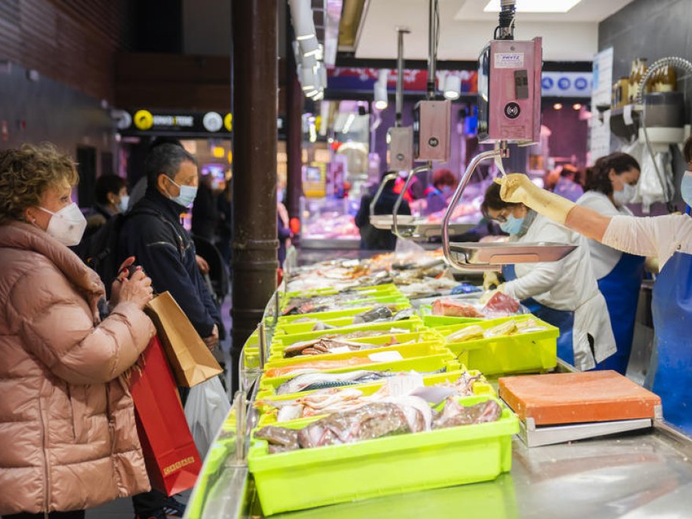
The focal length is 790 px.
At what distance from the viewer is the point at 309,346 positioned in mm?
2756

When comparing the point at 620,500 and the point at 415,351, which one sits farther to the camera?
the point at 415,351

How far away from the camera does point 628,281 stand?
5.02 metres

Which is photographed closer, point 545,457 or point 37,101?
point 545,457

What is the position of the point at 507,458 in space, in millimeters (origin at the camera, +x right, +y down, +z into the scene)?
(380, 470, 1852)

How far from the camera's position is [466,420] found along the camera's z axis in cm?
180

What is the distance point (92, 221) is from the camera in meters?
6.08

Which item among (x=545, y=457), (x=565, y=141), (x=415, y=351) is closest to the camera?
(x=545, y=457)

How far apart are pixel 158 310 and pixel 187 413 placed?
82 centimetres

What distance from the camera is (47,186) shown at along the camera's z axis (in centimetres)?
273

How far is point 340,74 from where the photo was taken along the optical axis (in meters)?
12.4

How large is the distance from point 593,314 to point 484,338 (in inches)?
71.4

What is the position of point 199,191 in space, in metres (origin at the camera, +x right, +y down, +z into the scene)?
(-1.90, -0.88, 10.46)

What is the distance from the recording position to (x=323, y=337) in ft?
9.73

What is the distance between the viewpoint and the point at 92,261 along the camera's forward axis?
380cm

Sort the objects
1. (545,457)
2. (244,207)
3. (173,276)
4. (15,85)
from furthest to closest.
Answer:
(15,85), (244,207), (173,276), (545,457)

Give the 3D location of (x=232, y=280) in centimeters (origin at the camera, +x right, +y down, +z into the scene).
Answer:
(-69, 13, 486)

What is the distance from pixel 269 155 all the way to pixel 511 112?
2.51 meters

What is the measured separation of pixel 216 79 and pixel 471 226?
1035 centimetres

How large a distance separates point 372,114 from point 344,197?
1516 millimetres

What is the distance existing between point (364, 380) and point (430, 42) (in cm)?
189

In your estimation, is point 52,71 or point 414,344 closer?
point 414,344

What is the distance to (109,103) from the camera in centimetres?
1497
